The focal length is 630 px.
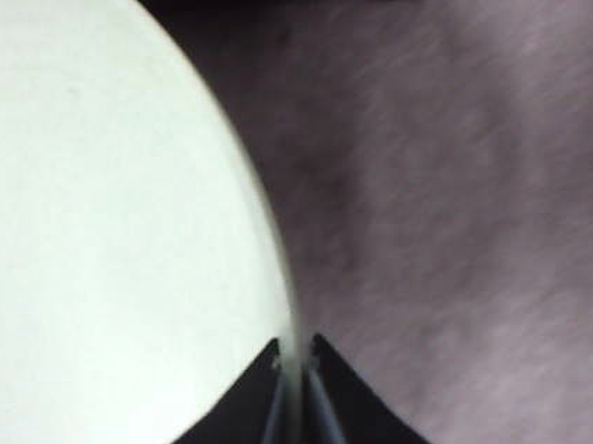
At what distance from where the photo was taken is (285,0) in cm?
21.9

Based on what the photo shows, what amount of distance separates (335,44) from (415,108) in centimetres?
3.6

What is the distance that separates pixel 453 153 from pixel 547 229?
0.035 meters

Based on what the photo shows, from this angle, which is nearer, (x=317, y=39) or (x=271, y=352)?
(x=271, y=352)

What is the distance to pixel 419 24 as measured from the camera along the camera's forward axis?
0.200 m

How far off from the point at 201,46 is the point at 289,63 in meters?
0.038

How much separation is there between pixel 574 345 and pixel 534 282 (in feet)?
0.066

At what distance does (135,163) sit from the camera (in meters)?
0.158

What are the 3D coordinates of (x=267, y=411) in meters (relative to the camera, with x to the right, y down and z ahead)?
(-0.005, 0.029, 0.097)

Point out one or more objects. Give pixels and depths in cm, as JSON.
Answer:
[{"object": "green plate", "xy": [49, 237], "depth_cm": 17.7}]

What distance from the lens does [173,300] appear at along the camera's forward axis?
0.158 m

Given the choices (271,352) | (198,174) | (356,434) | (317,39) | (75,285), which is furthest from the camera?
(317,39)

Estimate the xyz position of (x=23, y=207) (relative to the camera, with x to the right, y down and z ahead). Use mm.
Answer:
(-78, -4, 180)

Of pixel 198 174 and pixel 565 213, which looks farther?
pixel 565 213

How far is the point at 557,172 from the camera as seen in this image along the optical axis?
18.0 centimetres

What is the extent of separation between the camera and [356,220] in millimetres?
207

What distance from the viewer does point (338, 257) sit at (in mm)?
209

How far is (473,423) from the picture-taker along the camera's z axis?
0.189 metres
